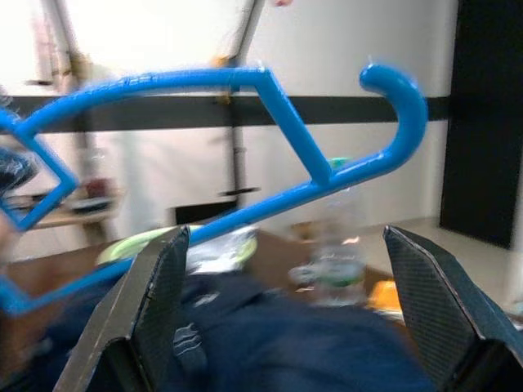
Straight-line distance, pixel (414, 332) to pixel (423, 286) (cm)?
approximately 1.6 cm
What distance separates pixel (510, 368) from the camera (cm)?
approximately 6.4 cm
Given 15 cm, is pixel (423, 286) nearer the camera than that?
yes
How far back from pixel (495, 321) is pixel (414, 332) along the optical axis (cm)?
approximately 2.5 cm
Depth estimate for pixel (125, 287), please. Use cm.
approximately 7.7 cm
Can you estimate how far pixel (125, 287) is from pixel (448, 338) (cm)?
approximately 7.4 cm
